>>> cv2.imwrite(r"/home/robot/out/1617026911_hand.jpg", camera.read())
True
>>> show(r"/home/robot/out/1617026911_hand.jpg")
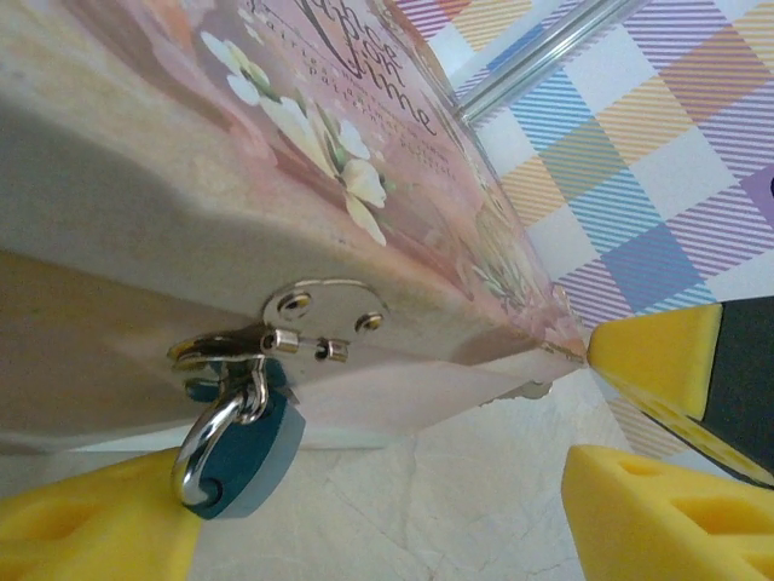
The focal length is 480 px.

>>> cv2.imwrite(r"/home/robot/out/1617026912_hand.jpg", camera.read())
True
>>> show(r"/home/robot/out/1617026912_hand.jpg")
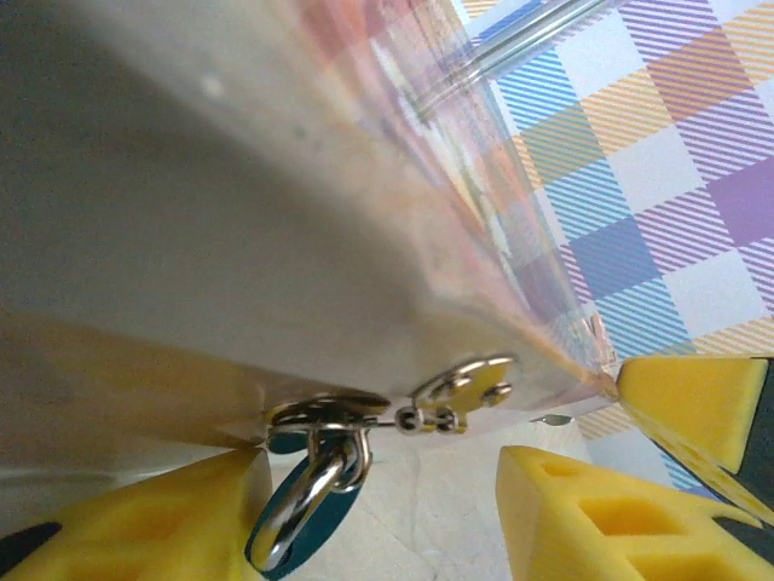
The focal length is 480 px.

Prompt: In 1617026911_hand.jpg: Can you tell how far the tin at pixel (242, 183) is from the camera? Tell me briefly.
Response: From where the picture was taken, the tin at pixel (242, 183) is about 5 cm away.

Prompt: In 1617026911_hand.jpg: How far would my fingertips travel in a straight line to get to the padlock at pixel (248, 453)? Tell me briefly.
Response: The separation between the fingertips and the padlock at pixel (248, 453) measures 3 cm.

